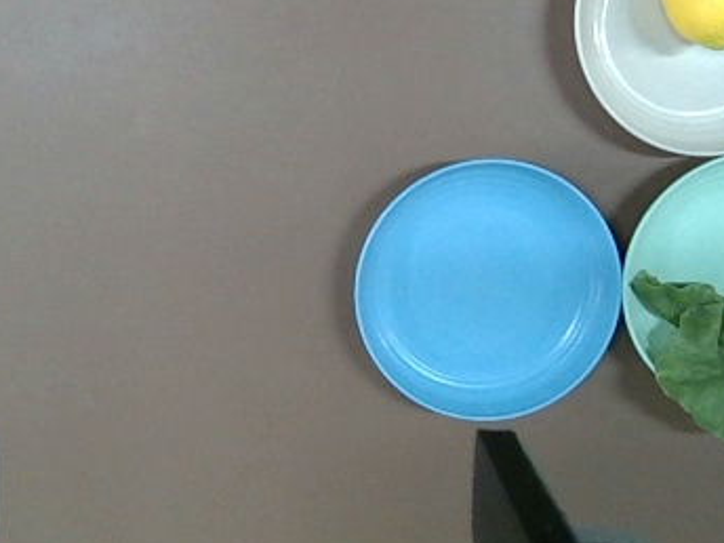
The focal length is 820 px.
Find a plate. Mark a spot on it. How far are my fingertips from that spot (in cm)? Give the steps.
Where the fingertips would meet: at (235, 469), depth: about 16.4 cm
Plate: at (487, 276), depth: about 61.9 cm
Forward = object depth - fingertip depth = 61.9 - 16.4 = 45.5 cm
Right of the fingertips: about 16.3 cm
Down from the fingertips: about 2.6 cm
Total distance = sqrt(forward^2 + right^2 + down^2) = sqrt(45.5^2 + 16.3^2 + 2.6^2) = 48.4 cm
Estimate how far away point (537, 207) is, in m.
0.608
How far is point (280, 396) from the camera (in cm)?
63.9
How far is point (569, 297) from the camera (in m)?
0.618
